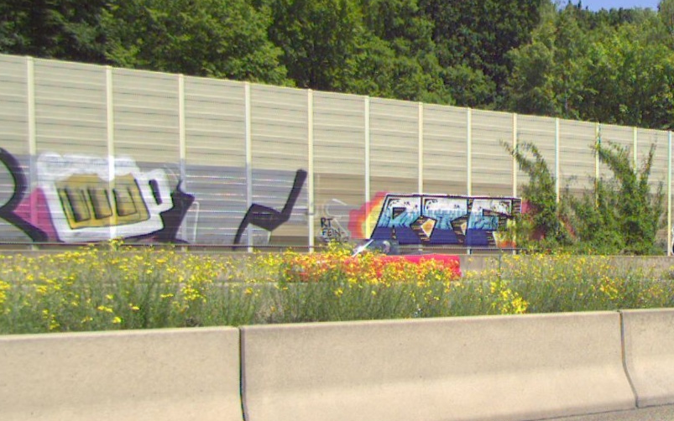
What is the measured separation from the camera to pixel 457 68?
41.5 meters

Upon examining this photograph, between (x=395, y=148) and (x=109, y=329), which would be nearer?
(x=109, y=329)

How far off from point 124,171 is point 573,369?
20.1m

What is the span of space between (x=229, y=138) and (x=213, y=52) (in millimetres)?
13163

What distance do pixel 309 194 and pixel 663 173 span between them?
15871 mm

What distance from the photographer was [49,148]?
2442 centimetres

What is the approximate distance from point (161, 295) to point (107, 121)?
19280 mm

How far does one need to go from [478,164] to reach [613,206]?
659cm

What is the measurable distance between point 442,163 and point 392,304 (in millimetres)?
22467

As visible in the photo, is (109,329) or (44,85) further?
(44,85)

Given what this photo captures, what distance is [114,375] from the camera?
18.5 ft

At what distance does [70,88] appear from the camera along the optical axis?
2457cm

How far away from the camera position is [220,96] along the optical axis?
2623 cm

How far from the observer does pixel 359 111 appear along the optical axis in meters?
28.0

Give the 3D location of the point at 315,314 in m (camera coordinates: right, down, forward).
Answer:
(-0.17, 0.85, 7.18)

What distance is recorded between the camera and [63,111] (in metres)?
24.5

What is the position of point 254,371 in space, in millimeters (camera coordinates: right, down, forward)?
(-561, 1091, 5917)

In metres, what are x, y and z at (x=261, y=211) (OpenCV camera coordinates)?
(-2.31, 0.04, 26.96)

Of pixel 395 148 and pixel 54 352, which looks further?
pixel 395 148

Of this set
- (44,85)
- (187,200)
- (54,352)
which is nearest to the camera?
(54,352)

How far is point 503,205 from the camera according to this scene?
3027 centimetres

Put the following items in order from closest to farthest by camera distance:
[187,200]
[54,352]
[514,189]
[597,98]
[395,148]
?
[54,352] < [187,200] < [395,148] < [514,189] < [597,98]

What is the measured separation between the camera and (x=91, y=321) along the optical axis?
647 centimetres
